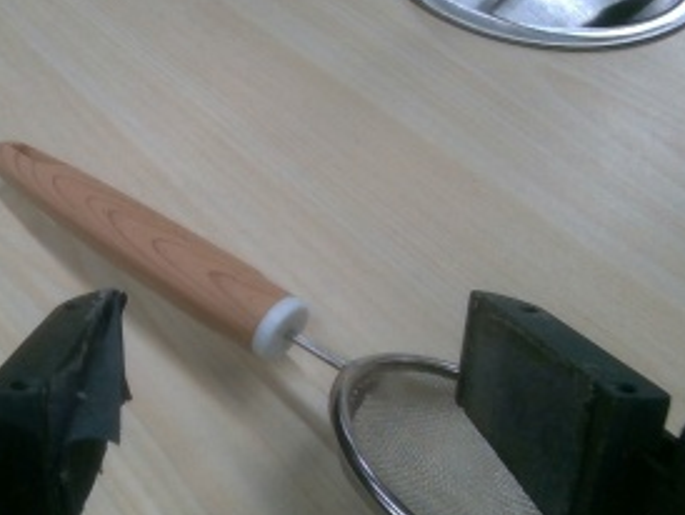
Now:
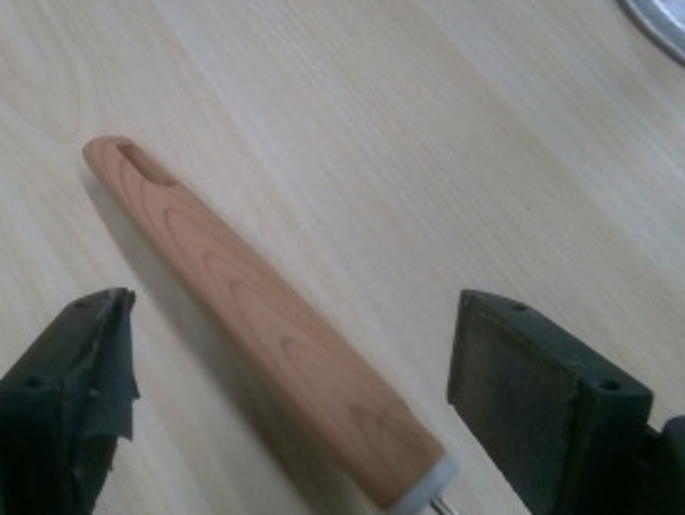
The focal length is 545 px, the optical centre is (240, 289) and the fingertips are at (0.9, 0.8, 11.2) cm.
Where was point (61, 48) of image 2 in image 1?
out of view
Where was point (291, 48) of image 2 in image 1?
[152, 64]
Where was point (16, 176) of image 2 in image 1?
out of view
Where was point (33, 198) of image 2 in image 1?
out of view
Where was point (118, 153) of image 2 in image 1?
[13, 150]
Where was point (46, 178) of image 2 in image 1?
out of view
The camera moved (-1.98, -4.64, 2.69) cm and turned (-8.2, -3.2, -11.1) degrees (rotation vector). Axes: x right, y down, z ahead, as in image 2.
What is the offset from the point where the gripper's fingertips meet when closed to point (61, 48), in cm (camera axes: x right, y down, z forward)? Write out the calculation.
In image 1: out of view, so can't triangulate
Depth ≈ 17.9 cm
Right of the camera = (x − centre x) × depth / focal length = (61 − 240) × 17.9 / 545 = -5.9 cm
Down from the camera = (y − centre y) × depth / focal length = (48 − 289) × 17.9 / 545 = -7.9 cm
From the fingertips = (right, down, depth) − fingertips = (-5.9, -7.9, 17.9) − (0.9, 0.8, 11.2) = (-6.8, -8.7, 6.7) cm
Between the fingers? no
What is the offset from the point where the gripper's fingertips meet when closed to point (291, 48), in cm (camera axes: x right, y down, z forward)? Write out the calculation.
In image 1: (152, 64)
Lens distortion: small
Corrected for the turn = (152, 64) rotated by (8.2, 3.2, 11.1) degrees = (233, -43)
Parallax in y = -43 − 48 = -91 px
Pixels from centre = -43 − 289 = -332 px
Depth = (focal length × move down − pixels from centre × move ahead) / parallax = (545 × (-4.64) − (-332) × 2.69) / (-91) = (-2528.8 − (-893.08)) / (-91) = -1635.72 / (-91) = 18.0 cm
Right of the camera = (x − centre x) × depth / focal length = (291 − 240) × 18.0 / 545 = 1.7 cm
Down from the camera = (y − centre y) × depth / focal length = (48 − 289) × 18.0 / 545 = -8.0 cm
From the fingertips = (right, down, depth) − fingertips = (1.7, -8.0, 18.0) − (0.9, 0.8, 11.2) = (0.8, -8.8, 6.8) cm
Between the fingers? no
